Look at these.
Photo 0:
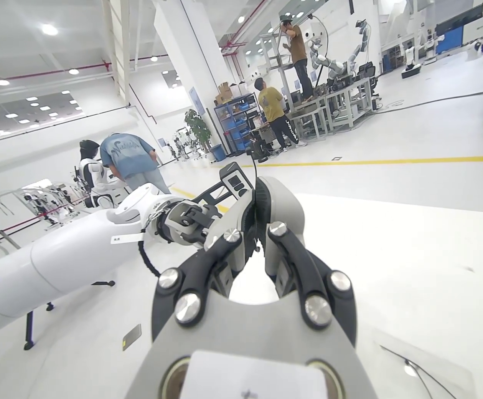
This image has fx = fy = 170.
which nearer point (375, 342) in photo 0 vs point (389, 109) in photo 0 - Point (375, 342) in photo 0
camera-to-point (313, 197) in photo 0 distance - 0.68 m
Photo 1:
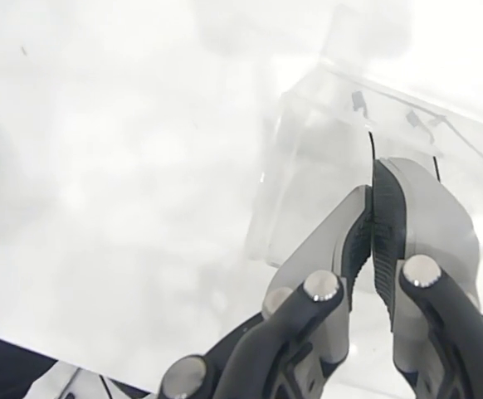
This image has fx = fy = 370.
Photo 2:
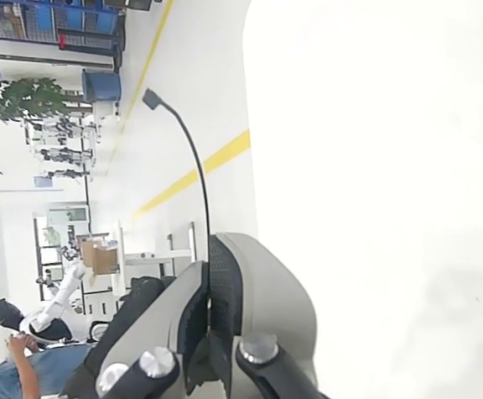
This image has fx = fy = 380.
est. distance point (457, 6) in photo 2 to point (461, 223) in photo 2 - 0.15 m
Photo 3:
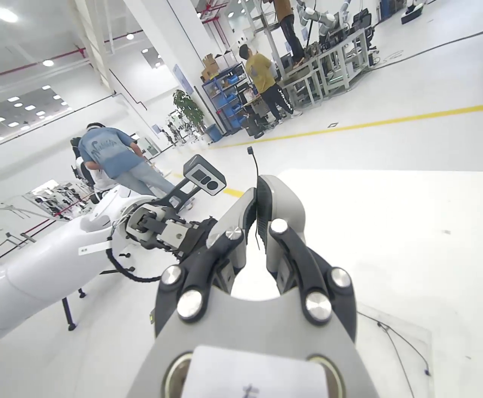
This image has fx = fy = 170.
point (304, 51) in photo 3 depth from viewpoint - 3.43 m
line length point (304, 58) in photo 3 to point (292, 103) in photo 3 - 0.84 m
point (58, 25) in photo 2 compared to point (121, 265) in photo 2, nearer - Point (121, 265) in photo 2
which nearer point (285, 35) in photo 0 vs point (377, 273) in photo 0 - Point (377, 273) in photo 0
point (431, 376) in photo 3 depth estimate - 0.20 m
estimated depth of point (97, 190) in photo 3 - 2.34 m
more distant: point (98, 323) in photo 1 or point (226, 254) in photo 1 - Point (98, 323) in photo 1
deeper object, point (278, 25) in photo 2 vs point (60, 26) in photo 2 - Point (60, 26) in photo 2
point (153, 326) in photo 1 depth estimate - 0.21 m
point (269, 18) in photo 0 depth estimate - 5.20 m
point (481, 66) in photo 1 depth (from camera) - 0.10 m
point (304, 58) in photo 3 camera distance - 3.44 m
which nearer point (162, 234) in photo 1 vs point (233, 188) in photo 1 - Point (233, 188) in photo 1
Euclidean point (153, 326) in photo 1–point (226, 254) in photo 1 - 0.07 m
